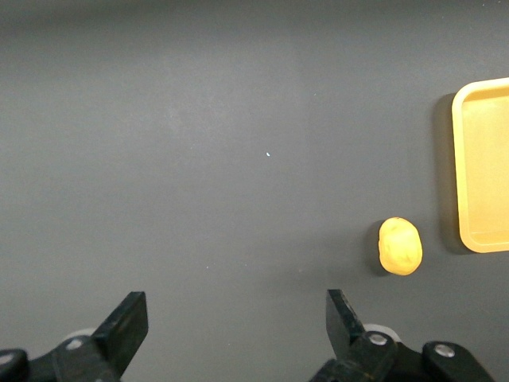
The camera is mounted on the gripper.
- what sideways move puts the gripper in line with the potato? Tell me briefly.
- Roughly 227 millimetres to the right for the potato.
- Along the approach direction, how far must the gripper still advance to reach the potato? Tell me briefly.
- 296 millimetres more.
